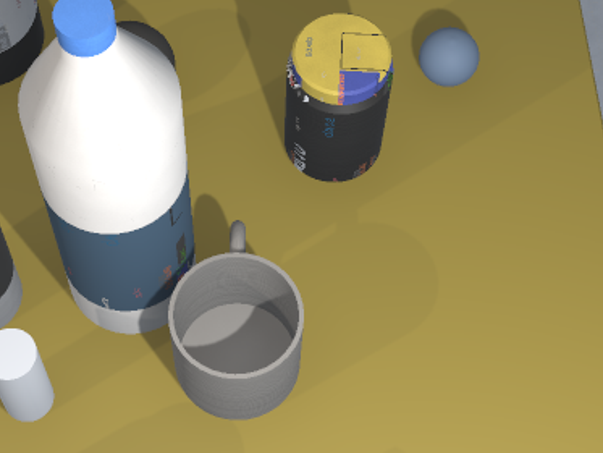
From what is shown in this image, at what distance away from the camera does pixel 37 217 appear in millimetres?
945

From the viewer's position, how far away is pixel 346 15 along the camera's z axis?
88.4 cm

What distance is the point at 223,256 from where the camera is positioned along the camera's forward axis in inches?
33.46

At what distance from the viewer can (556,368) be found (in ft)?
2.985

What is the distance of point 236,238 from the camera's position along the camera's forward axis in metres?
0.865

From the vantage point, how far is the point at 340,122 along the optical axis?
34.78 inches

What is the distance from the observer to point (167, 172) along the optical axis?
742 millimetres

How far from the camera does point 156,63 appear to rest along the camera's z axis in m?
0.705
